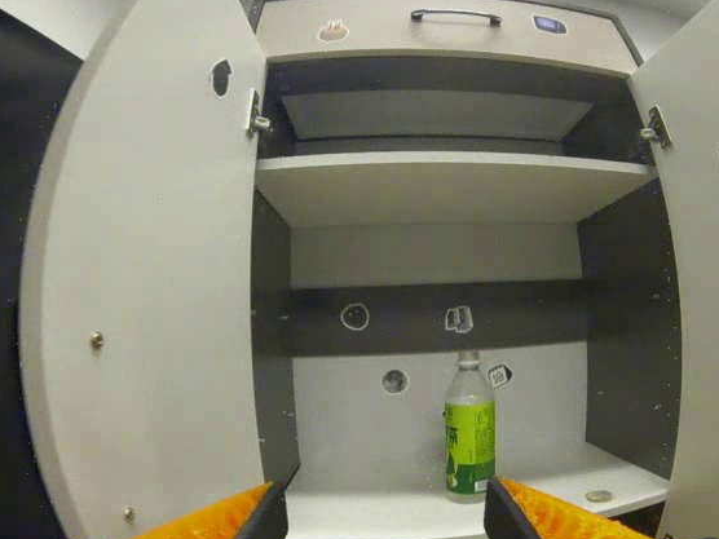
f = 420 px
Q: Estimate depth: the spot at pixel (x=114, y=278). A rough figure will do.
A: 165 millimeters
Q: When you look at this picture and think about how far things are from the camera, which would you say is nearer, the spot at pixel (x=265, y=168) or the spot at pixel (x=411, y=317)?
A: The spot at pixel (x=265, y=168)
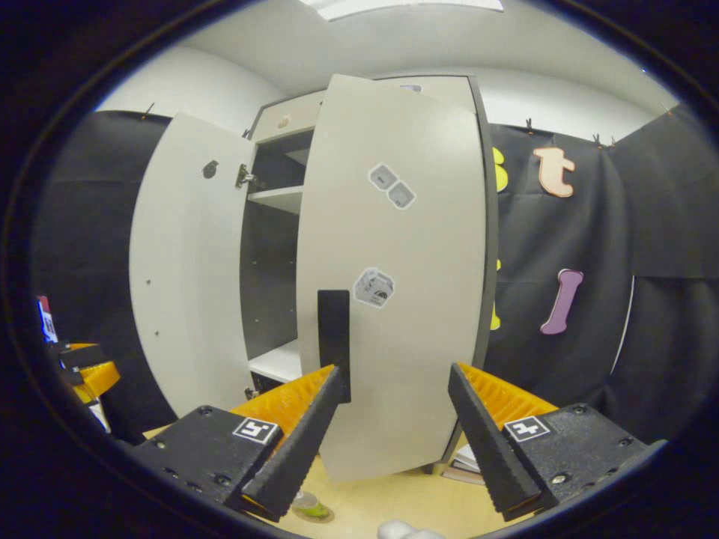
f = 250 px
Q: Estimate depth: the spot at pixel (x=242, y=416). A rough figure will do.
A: 73 millimeters
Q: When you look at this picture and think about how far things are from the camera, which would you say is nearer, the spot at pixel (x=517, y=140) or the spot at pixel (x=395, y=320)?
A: The spot at pixel (x=395, y=320)
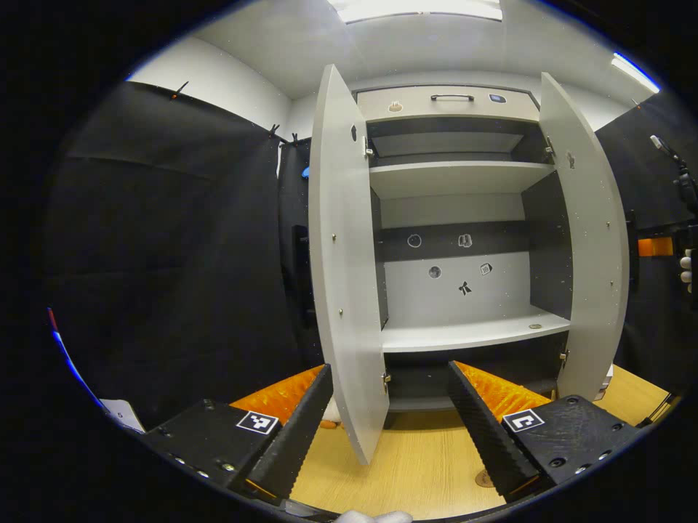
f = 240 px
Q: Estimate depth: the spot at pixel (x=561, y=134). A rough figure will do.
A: 262 millimeters
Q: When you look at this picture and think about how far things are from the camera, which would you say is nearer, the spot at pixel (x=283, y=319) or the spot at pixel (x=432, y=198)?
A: The spot at pixel (x=432, y=198)
